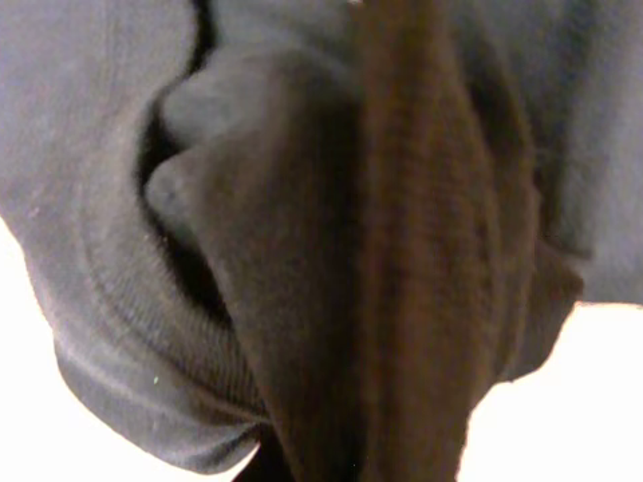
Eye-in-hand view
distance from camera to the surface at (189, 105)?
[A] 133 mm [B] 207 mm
A
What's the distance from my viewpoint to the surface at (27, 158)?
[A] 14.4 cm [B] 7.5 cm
A
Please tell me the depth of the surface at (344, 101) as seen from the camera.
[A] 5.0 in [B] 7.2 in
A
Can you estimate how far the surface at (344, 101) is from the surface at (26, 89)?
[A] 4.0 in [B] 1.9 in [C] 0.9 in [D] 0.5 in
A
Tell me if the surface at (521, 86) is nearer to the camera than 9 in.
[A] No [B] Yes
B
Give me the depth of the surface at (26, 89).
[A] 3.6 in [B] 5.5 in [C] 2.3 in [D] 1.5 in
B
